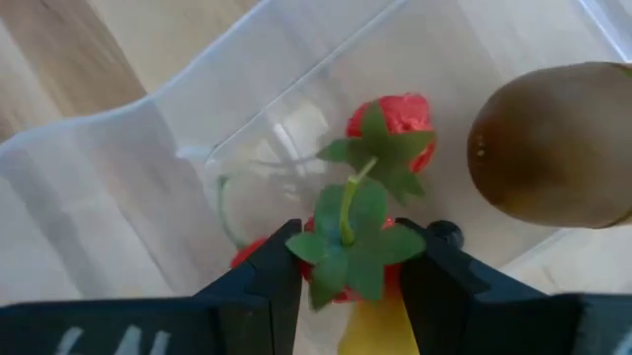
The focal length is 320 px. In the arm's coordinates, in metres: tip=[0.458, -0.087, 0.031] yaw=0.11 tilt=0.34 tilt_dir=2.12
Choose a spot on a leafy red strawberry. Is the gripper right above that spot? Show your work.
Leafy red strawberry: at (348, 247)
Spot straight below the gripper: (353, 232)
Gap right in the picture ≈ 0.000 m
Gap up in the picture ≈ 0.001 m
Picture right, in the arm's axes = (cos(yaw), sin(yaw)) = (cos(0.11), sin(0.11)) = (0.994, 0.110)
Picture up, in the arm's axes = (-sin(yaw), cos(yaw)) = (-0.110, 0.994)
Move = gap right × picture right + gap up × picture up = 0.000 × (0.994, 0.110) + 0.001 × (-0.110, 0.994) = (0.000, 0.001) m
New position = tip + move = (0.458, -0.087) + (0.000, 0.001) = (0.458, -0.086) m
Length of the move = √(0.000² + 0.001²) = 0.001 m
Lined up (within 0.02 m)? 0.001 < 0.02, so yes
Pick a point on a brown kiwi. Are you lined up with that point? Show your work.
Brown kiwi: at (553, 143)
Spot straight below the gripper: (353, 232)
Gap right in the picture ≈ 0.056 m
Gap up in the picture ≈ 0.029 m
Picture right, in the arm's axes = (cos(yaw), sin(yaw)) = (cos(0.11), sin(0.11)) = (0.994, 0.110)
Picture up, in the arm's axes = (-sin(yaw), cos(yaw)) = (-0.110, 0.994)
Move = gap right × picture right + gap up × picture up = 0.056 × (0.994, 0.110) + 0.029 × (-0.110, 0.994) = (0.052, 0.035) m
New position = tip + move = (0.458, -0.087) + (0.052, 0.035) = (0.510, -0.052) m
Length of the move = √(0.052² + 0.035²) = 0.063 m
Lined up (within 0.02 m)? 0.063 ≥ 0.02, so no
